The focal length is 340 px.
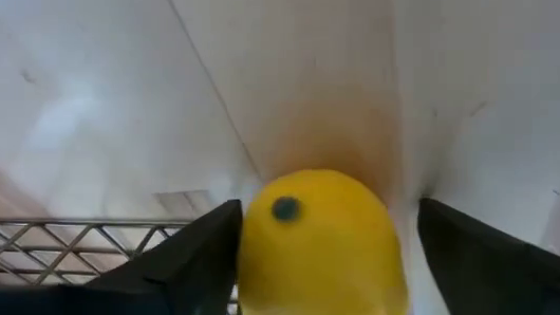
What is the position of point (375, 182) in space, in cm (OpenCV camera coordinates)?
(3.0, 0.8, 10.7)

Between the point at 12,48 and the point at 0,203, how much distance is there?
8.9 cm

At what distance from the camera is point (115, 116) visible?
0.334 ft

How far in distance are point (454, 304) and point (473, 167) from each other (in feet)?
0.127

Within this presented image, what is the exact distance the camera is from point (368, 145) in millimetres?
96

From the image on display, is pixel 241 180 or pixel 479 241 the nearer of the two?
pixel 479 241

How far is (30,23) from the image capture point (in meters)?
0.083

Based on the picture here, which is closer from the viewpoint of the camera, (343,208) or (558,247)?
(343,208)

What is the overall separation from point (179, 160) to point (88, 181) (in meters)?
0.041

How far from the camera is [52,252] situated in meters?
0.176

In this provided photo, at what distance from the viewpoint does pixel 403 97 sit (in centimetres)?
8.3

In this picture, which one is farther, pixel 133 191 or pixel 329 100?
pixel 133 191

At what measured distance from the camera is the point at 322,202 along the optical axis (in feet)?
0.278

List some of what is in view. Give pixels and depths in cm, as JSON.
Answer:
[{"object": "lemon", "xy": [321, 257], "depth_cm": 8.2}]

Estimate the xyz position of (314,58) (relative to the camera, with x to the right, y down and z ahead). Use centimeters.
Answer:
(0.8, -2.3, 7.9)

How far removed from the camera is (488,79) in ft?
0.248

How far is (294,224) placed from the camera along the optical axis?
0.083 meters
